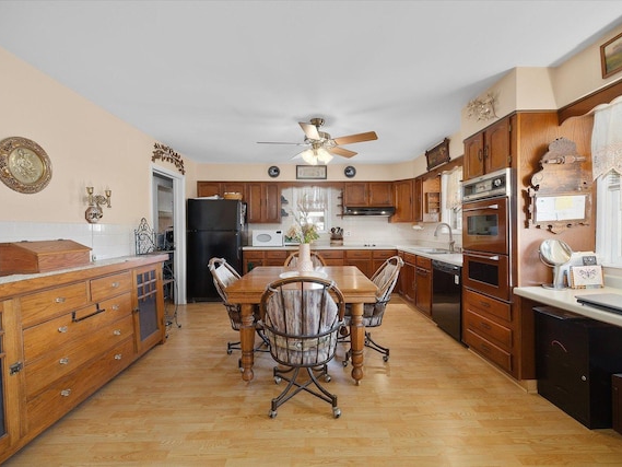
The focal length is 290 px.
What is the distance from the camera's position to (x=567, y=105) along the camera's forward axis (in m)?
2.06

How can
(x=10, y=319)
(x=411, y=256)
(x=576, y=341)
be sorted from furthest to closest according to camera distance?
(x=411, y=256), (x=576, y=341), (x=10, y=319)

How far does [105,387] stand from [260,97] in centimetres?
272

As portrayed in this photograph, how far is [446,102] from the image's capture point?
9.05 ft

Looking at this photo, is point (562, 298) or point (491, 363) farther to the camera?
point (491, 363)

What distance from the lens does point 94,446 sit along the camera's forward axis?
1641 millimetres

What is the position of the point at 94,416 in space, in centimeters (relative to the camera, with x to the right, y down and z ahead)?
(-143, 120, 190)

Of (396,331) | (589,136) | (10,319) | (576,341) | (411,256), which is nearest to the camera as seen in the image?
(10,319)

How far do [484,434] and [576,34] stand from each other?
2.53m

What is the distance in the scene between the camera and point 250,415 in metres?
1.89

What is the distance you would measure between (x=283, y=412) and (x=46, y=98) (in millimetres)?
2933

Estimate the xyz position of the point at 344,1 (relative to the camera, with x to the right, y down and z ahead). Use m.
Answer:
(0.18, -1.24, 1.53)

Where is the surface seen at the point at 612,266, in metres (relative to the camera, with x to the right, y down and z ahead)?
(2.17, 0.23, 2.05)

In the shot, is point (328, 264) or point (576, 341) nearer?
point (576, 341)

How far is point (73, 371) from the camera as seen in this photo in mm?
1889

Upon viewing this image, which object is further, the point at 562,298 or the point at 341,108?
the point at 341,108

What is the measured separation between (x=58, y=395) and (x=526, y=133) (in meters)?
3.63

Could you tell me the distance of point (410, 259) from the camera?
4.35 metres

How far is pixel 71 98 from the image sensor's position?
2482mm

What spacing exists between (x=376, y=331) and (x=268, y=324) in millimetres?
1913

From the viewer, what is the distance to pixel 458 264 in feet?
9.62

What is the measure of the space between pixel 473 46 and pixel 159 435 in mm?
3160

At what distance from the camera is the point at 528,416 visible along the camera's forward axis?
185 cm
